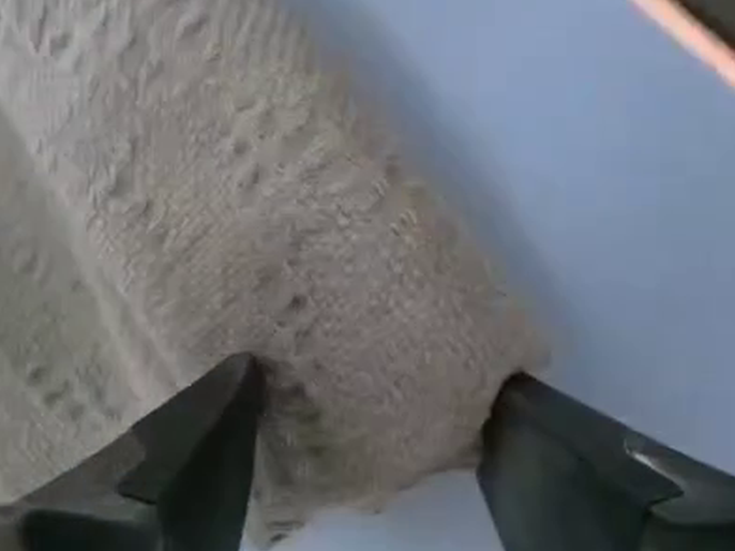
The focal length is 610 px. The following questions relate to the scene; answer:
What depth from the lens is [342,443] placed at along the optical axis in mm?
107

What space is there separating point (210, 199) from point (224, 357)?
0.097 feet

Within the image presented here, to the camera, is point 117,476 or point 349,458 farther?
point 349,458

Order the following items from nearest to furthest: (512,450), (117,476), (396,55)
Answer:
(117,476) → (512,450) → (396,55)

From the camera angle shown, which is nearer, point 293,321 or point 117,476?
point 117,476

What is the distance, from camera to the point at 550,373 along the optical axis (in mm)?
110

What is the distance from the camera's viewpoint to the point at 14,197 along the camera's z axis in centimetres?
12.6

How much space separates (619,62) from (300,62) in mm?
56

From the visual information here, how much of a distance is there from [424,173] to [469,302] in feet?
0.082

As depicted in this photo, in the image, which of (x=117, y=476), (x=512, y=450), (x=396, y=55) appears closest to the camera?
(x=117, y=476)

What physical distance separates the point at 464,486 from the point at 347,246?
0.050 metres

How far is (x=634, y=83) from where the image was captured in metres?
0.111

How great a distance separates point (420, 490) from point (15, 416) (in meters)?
0.086

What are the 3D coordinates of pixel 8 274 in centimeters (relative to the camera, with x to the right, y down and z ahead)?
(-7.9, 0.0, 12.5)

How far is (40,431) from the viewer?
12.2 centimetres

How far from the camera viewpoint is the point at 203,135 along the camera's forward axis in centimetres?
11.3

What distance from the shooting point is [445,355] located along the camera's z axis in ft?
0.342

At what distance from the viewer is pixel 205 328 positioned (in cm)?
11.2

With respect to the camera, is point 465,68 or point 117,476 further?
point 465,68

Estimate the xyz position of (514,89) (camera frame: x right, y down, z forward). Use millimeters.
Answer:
(27, -34, 115)

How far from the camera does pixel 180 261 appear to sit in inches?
4.43

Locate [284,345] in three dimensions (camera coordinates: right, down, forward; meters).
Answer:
(-0.015, 0.013, 0.109)

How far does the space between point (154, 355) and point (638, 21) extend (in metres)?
0.108
